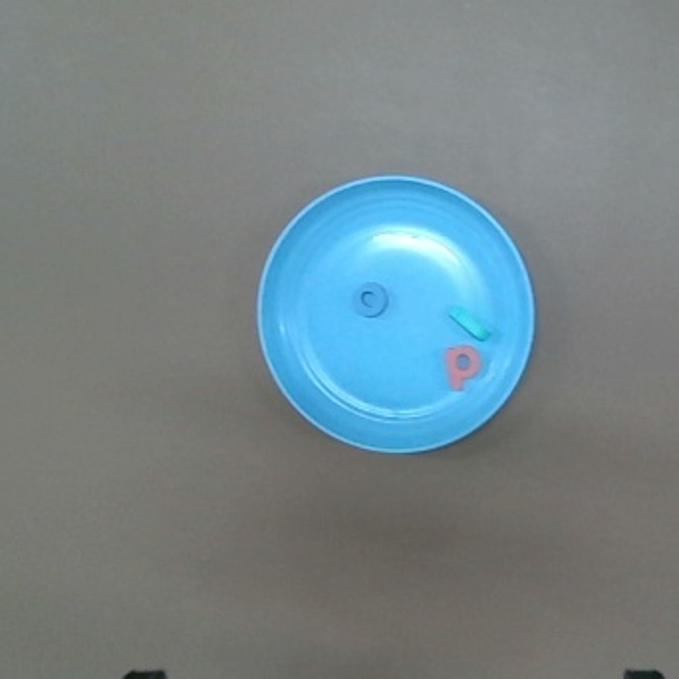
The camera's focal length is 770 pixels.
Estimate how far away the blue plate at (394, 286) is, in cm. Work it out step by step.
Physical size ≈ 19.6 cm
Edge pixels: (396, 177), (396, 451)
Size in the image = 451 - 177 = 274 px
Depth = focal length × physical size / size in the image = 770 × 19.6 / 274 = 55.1 cm
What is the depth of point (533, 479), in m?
0.59
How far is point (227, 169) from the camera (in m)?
0.56
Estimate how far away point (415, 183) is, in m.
0.53
